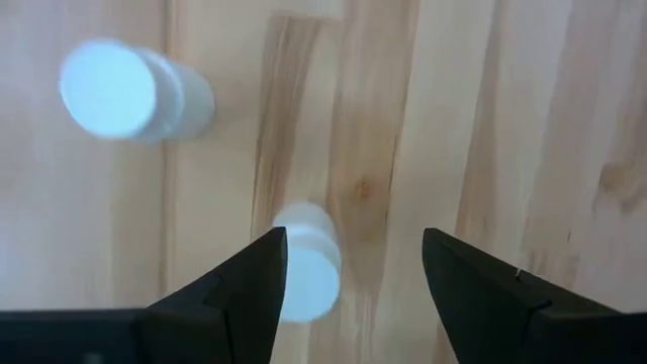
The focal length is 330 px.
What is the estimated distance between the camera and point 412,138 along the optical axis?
0.677 feet

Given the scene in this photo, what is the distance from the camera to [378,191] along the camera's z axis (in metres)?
0.212

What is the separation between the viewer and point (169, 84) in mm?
140

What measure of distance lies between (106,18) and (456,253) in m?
0.218

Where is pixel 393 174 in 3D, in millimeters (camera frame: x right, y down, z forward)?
(43, -7, 210)

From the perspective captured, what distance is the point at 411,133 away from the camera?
206 millimetres

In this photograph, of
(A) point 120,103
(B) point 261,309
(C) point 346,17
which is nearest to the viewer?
(B) point 261,309

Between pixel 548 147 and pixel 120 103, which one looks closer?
pixel 120 103

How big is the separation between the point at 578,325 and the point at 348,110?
0.168 m

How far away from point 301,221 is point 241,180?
5.2 cm

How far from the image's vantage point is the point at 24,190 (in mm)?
199

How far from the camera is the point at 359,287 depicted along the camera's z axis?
224mm

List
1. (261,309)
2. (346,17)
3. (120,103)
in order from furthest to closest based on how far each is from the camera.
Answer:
(346,17) > (120,103) > (261,309)

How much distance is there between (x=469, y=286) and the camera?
7.7 centimetres

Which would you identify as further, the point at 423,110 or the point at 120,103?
the point at 423,110

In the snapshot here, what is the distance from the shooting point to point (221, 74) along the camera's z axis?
193mm

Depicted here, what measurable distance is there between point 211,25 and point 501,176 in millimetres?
203

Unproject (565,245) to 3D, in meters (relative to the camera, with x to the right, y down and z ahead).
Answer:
(0.167, 0.042, 0.227)

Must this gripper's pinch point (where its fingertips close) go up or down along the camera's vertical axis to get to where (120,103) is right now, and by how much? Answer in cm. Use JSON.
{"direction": "up", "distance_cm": 5.1}

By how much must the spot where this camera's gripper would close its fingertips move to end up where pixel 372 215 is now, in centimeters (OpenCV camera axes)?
(2.0, 0.1, 10.5)

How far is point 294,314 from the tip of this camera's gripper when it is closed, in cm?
6.6

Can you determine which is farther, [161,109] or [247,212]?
[247,212]

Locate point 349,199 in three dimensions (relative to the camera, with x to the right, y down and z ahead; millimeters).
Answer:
(15, 9, 212)

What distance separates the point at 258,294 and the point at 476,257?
0.177 feet

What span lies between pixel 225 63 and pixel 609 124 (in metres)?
0.247

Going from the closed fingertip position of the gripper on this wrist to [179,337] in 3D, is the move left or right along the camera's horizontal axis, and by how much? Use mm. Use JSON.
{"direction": "left", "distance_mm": 29}

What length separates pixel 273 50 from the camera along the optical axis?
0.192 metres
